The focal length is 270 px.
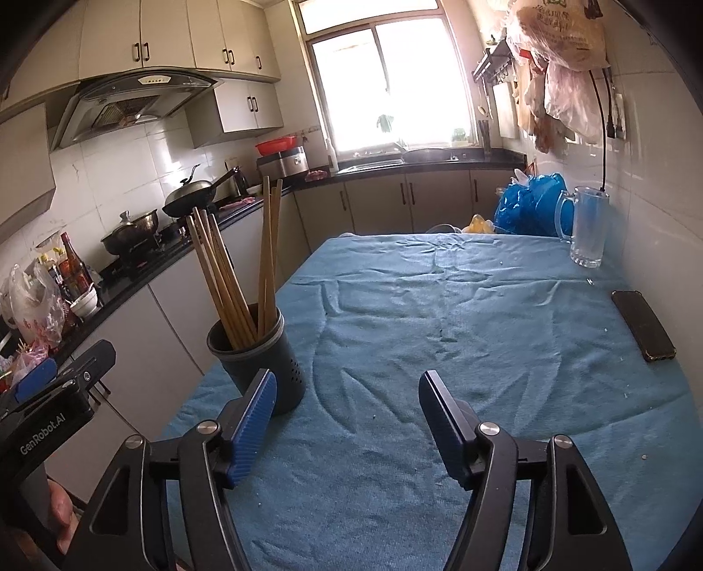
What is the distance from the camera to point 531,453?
61mm

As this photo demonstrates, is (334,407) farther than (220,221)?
No

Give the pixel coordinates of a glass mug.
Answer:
[587, 229]

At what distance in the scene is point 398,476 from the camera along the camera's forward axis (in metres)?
0.194

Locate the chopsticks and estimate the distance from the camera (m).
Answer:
(232, 281), 0.275 m

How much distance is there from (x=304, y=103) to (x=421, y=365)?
7.234 feet

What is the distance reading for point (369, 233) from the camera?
1.638 metres

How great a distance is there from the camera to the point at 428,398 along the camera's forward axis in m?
0.100

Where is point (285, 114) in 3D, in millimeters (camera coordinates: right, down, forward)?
(-504, -1548, 1776)

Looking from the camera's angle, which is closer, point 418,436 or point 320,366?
point 418,436

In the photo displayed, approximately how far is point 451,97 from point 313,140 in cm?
113.9

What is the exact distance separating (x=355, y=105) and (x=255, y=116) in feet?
2.518

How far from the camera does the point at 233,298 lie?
27.2 centimetres

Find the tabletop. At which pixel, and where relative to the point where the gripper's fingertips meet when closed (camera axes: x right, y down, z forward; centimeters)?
(483, 316), offset (18.7, -1.8, 20.9)

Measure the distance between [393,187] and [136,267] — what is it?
135.2cm

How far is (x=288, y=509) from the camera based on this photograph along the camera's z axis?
0.586 feet

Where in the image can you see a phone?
[641, 325]

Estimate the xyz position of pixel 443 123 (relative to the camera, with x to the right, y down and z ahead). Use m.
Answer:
(0.710, -1.320, 1.569)

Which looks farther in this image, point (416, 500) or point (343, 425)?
point (343, 425)

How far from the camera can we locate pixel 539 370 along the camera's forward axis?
0.243 metres

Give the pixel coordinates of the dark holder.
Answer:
[259,364]

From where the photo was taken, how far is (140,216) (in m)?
0.874
